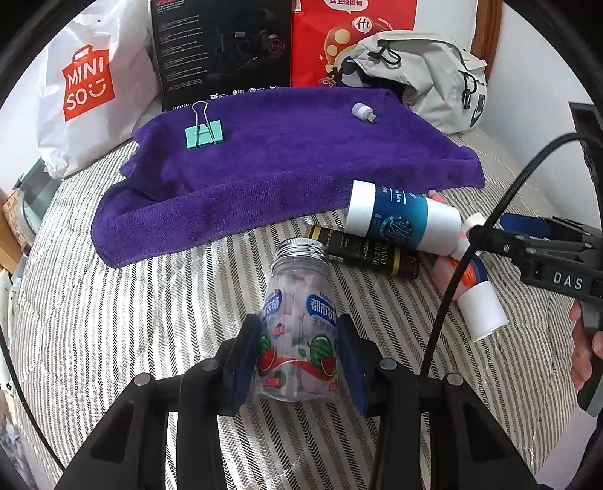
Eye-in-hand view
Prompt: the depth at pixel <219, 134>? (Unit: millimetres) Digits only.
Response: 216

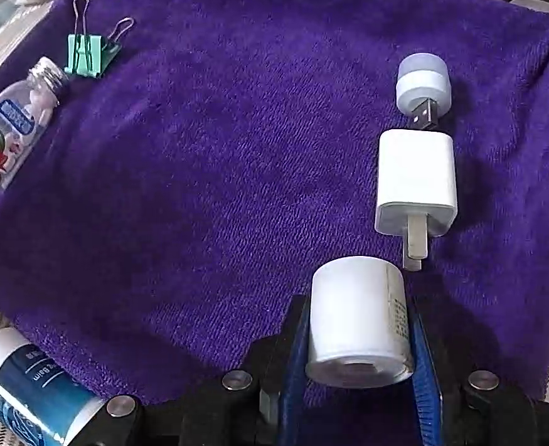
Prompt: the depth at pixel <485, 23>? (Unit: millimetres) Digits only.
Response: 138

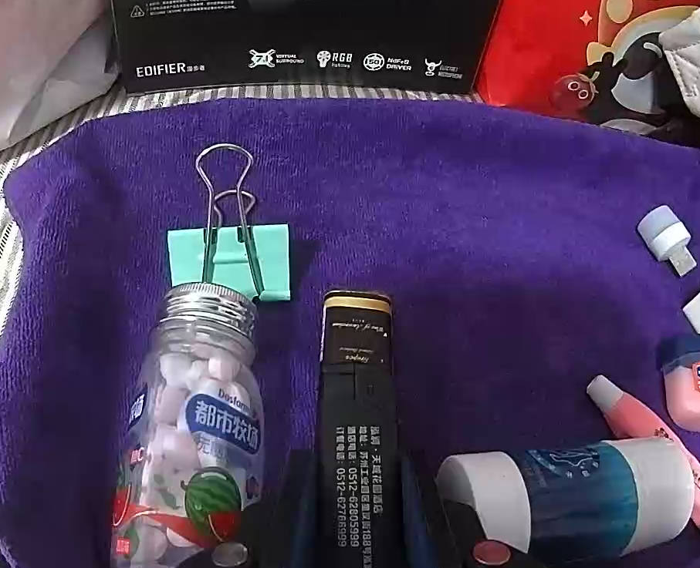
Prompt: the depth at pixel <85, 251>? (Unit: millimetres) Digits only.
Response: 145

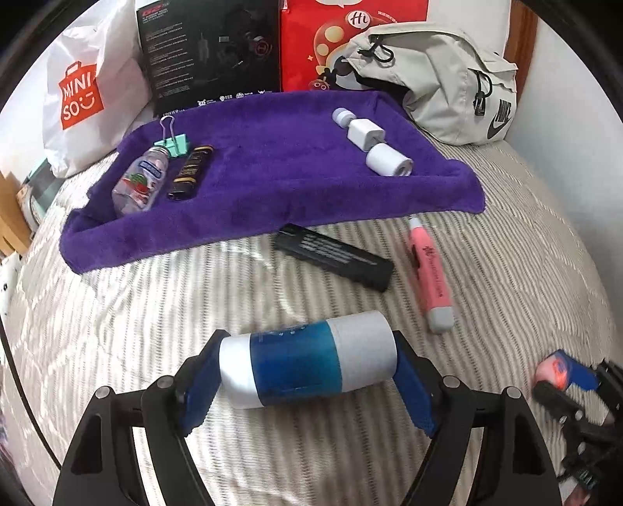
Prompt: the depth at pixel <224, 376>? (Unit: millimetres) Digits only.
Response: 87

